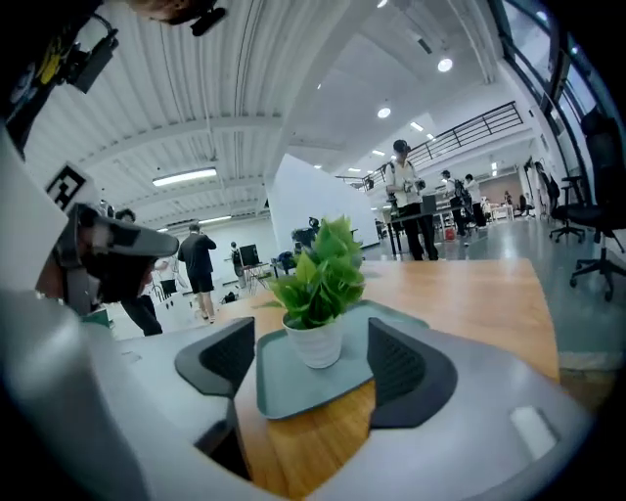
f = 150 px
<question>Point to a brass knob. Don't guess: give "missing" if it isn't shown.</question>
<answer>missing</answer>
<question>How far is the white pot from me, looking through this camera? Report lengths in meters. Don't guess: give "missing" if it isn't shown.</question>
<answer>0.21 meters from the camera.</answer>
